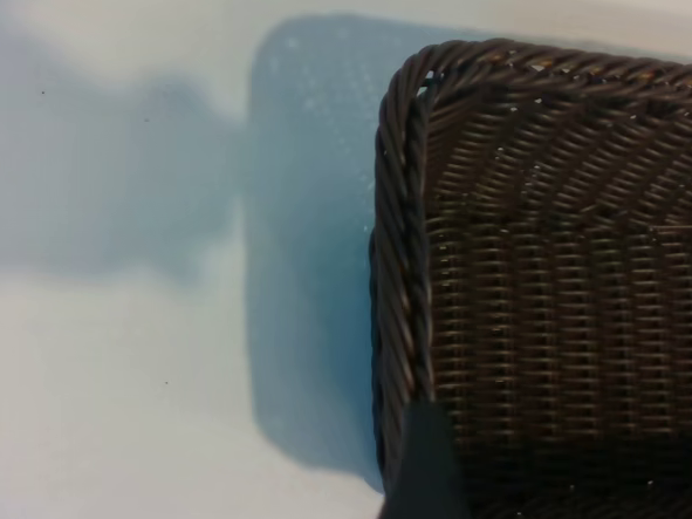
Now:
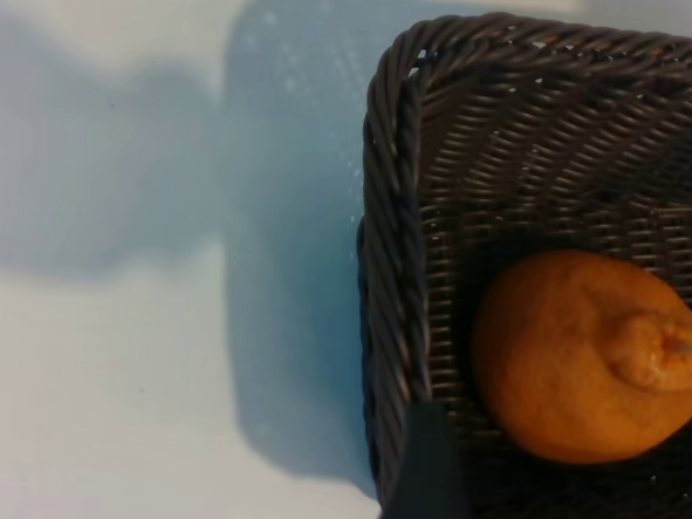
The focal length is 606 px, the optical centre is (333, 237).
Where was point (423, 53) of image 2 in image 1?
[430, 74]
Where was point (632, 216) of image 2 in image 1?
[631, 232]
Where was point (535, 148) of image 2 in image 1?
[537, 164]
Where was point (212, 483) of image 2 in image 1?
[230, 471]
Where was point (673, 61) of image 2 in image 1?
[664, 84]
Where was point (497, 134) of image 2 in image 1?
[501, 150]
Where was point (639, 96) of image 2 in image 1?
[633, 117]
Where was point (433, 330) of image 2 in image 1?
[440, 334]
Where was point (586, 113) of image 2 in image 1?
[583, 131]
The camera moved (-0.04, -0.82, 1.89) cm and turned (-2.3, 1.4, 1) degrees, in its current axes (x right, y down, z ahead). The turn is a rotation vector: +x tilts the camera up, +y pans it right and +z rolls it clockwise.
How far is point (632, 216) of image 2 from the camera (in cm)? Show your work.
Same point in image 1: (631, 232)
Lens distortion: small
Without the rotation = (631, 232) rotated by (2.3, -1.4, -1) degrees = (613, 203)
Parallax in x = 613 - 632 = -19 px
Pixels from centre = 613 - 333 = 280 px
Depth = (focal length * move right - pixels from centre * move ahead) / parallax = (606 * (-0.04) - 280 * 1.89) / (-19) = (-24.24 - 529.2) / (-19) = -553.44 / (-19) = 29.1 cm
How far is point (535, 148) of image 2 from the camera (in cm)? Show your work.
Same point in image 1: (537, 164)
Lens distortion: small
Without the rotation = (537, 164) rotated by (2.3, -1.4, -1) degrees = (520, 136)
Parallax in x = 520 - 535 = -15 px
Pixels from centre = 520 - 333 = 187 px
Depth = (focal length * move right - pixels from centre * move ahead) / parallax = (606 * (-0.04) - 187 * 1.89) / (-15) = (-24.24 - 353.43) / (-15) = -377.67 / (-15) = 25.2 cm
